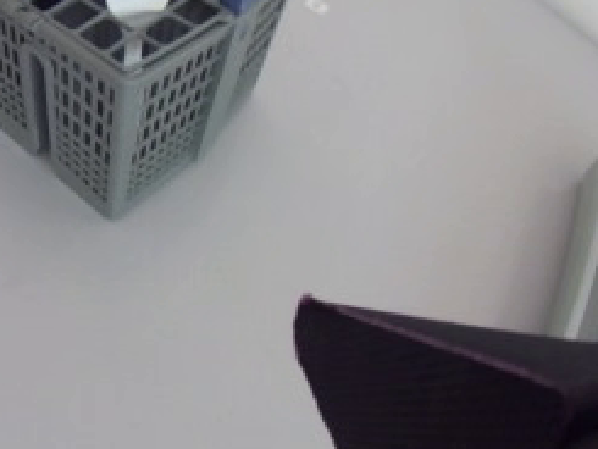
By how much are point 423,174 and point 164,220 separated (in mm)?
184

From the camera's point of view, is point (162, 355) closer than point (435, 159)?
Yes

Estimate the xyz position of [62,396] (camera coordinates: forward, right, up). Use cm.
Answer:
(23.9, -10.7, -8.5)

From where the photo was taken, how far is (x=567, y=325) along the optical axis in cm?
30.2

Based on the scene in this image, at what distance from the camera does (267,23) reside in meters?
0.285

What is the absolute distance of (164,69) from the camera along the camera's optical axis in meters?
0.207

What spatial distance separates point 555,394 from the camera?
5.2 centimetres

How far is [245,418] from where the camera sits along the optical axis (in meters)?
0.265

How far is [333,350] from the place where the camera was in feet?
0.315

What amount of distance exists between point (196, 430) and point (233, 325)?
0.059 meters

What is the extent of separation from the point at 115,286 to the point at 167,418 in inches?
2.90

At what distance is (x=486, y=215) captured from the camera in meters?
0.385

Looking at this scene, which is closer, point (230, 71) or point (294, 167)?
point (230, 71)

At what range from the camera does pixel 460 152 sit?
1.338 feet

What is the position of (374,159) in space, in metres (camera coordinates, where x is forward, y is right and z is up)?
(0.375, 0.052, 0.042)

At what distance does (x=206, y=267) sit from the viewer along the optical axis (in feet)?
0.976

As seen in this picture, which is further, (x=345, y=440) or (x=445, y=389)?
(x=345, y=440)

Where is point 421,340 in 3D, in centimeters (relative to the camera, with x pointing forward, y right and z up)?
(7.4, 1.7, -1.6)

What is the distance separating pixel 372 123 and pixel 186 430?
24.4 centimetres

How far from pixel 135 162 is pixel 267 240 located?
0.308 feet

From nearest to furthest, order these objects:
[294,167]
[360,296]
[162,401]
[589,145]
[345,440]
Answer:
1. [345,440]
2. [162,401]
3. [360,296]
4. [294,167]
5. [589,145]

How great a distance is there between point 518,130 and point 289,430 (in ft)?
1.039

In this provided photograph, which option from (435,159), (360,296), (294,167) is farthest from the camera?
(435,159)
